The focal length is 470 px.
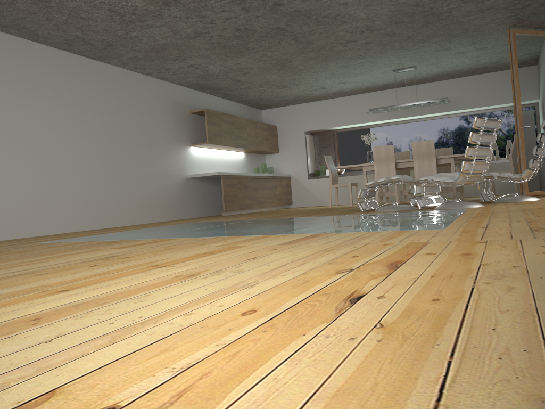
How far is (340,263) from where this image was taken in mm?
1773

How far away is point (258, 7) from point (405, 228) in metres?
3.45

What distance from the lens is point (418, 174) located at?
7767 millimetres

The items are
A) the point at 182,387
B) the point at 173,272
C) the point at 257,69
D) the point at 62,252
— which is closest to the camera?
the point at 182,387

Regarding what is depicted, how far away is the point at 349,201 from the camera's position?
10730 millimetres

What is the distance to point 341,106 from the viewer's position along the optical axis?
1077 cm

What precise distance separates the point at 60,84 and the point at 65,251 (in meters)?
3.83

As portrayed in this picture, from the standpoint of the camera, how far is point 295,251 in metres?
2.26

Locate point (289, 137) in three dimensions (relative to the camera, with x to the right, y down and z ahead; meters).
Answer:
(0.42, -1.27, 11.34)

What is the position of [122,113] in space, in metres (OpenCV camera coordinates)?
(-2.32, -1.18, 7.28)

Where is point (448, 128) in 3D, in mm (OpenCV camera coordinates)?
(3808, -1343, 10182)

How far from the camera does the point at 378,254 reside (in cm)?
195

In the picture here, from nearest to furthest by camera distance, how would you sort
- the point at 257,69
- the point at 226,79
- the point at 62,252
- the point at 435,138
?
1. the point at 62,252
2. the point at 257,69
3. the point at 226,79
4. the point at 435,138

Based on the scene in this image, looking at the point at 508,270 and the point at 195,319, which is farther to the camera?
the point at 508,270

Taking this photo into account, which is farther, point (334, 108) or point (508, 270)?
point (334, 108)

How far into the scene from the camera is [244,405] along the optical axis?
1.99ft

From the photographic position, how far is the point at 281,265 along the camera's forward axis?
183cm

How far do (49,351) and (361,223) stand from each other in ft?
10.6

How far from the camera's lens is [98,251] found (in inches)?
121

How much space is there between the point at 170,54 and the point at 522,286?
21.2 feet

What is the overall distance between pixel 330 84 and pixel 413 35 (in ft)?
9.26

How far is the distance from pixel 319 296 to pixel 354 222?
290 cm
